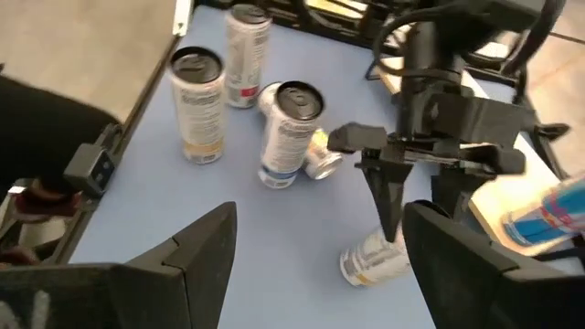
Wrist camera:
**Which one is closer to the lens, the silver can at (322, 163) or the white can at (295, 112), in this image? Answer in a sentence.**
Looking at the silver can at (322, 163) and the white can at (295, 112), the camera sits closer to the white can.

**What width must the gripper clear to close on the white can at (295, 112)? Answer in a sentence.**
The breadth of the white can at (295, 112) is about 2.0 inches.

